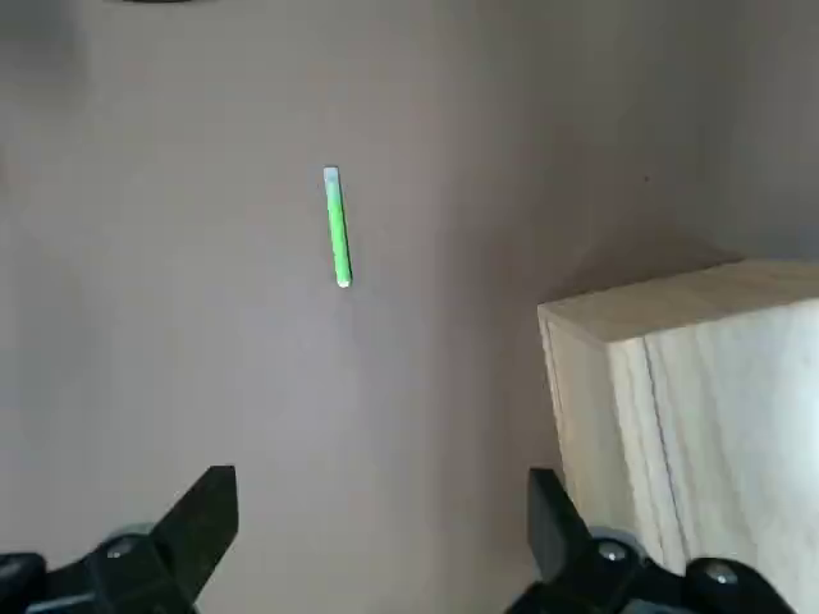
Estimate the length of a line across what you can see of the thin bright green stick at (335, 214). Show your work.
Physical size ≈ 13.5 cm
Endpoints: (330, 166), (345, 287)
Size in pixels = √((345 - 330)² + (287 - 166)²) = 122 px
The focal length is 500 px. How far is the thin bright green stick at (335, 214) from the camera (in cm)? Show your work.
Distance from the camera = focal length × physical size / size in pixels = 500 × 13.5 / 122 = 55.3 cm
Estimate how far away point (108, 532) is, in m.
0.61
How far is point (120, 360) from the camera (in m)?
0.58
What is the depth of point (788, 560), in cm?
41.1
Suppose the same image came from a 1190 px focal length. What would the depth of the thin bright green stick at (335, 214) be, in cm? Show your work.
Distance from the camera = focal length × physical size / size in pixels = 1190 × 13.5 / 122 = 131.7 cm
